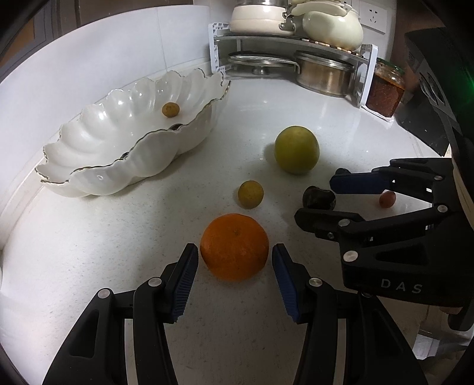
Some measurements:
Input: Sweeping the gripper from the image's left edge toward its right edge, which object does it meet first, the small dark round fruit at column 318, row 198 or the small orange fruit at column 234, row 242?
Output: the small orange fruit
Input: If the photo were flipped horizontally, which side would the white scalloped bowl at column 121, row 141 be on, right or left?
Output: right
